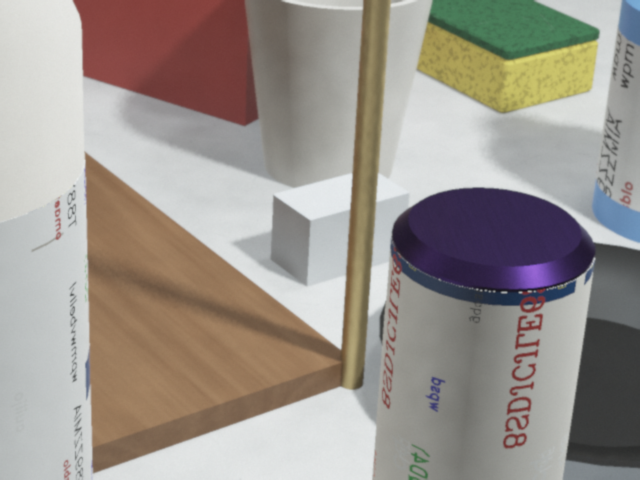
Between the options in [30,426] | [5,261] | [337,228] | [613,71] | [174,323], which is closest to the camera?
[5,261]

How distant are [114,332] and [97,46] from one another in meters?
0.274

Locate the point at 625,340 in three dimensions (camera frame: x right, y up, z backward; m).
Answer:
(0.119, -0.039, -0.610)

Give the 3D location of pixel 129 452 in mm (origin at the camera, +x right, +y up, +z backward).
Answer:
(-65, -72, -530)

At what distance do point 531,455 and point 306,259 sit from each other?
0.241 m

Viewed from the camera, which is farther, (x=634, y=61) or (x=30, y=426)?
(x=634, y=61)

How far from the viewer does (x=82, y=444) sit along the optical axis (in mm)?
414

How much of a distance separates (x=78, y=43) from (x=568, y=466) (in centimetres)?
25.7

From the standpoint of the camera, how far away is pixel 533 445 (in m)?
0.409

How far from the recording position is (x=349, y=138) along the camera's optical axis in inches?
27.76

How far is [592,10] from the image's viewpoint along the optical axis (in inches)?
38.16

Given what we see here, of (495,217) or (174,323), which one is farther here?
(174,323)

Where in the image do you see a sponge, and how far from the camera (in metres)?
(508, 52), 0.799 metres

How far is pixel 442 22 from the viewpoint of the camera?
0.835 m

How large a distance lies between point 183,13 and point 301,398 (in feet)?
0.911

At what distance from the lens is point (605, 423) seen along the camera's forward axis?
55.8 centimetres

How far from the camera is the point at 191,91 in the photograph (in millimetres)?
795

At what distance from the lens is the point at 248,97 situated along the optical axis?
77.9 cm
